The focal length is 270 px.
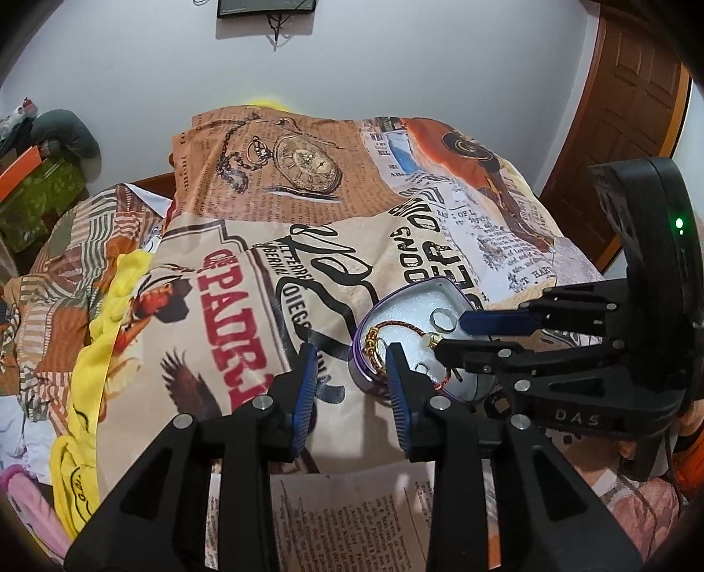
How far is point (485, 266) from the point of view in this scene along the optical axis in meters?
0.263

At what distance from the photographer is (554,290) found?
15.3cm

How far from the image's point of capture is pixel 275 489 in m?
0.113

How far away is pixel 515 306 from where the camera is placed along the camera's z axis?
225mm

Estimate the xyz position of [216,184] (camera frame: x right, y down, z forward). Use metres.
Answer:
(-0.195, -0.142, 0.335)

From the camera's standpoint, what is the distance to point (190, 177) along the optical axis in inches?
13.16

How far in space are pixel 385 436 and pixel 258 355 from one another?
0.100 m

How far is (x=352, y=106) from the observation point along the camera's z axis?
1.107 m

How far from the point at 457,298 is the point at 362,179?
0.362 metres

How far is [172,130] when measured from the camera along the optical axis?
0.904 metres

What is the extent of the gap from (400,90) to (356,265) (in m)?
1.283

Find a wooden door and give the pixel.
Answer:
[634,132]

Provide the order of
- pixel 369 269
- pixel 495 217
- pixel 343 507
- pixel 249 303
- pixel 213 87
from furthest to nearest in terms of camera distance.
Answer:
pixel 213 87, pixel 495 217, pixel 369 269, pixel 249 303, pixel 343 507

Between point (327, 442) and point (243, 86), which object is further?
point (243, 86)

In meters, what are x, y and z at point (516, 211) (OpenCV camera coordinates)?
(0.349, -0.154, 0.486)

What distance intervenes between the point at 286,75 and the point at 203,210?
1010mm

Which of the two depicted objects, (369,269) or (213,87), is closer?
(369,269)

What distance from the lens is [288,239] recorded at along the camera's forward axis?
0.912ft
